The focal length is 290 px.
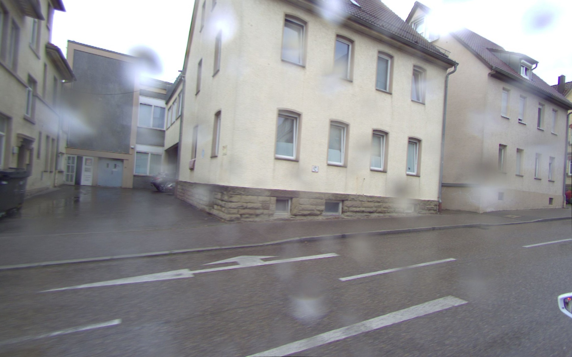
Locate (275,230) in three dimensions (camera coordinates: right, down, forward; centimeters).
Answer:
(-42, 157, 958)

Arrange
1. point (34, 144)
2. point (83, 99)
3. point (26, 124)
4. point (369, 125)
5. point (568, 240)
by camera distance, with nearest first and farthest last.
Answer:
point (568, 240), point (369, 125), point (26, 124), point (34, 144), point (83, 99)

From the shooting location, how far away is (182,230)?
24.4 ft

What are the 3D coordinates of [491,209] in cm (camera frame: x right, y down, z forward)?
(1084, 151, 1564)

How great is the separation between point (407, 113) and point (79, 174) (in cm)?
2742

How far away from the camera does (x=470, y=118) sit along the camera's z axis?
15905 mm

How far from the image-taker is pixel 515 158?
1757cm

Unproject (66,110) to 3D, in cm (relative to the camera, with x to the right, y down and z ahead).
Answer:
(-1605, -486, 2122)

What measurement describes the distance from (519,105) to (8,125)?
25.4 m

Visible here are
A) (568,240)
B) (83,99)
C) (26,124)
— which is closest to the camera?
(568,240)

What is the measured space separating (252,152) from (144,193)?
60.6 ft

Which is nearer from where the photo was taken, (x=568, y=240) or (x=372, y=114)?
(x=568, y=240)

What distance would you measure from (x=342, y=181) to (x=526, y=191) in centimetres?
1436

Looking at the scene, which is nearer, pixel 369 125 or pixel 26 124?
pixel 369 125

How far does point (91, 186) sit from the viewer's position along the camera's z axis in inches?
876

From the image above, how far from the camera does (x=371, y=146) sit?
12.1m

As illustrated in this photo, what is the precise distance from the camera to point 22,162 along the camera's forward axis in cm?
1299

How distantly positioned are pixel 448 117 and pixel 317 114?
35.2 ft

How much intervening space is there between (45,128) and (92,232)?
13.5 metres

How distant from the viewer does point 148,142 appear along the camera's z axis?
2401 cm

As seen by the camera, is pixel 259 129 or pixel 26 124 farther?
pixel 26 124

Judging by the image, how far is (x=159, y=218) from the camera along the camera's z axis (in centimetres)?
889

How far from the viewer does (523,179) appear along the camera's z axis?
702 inches
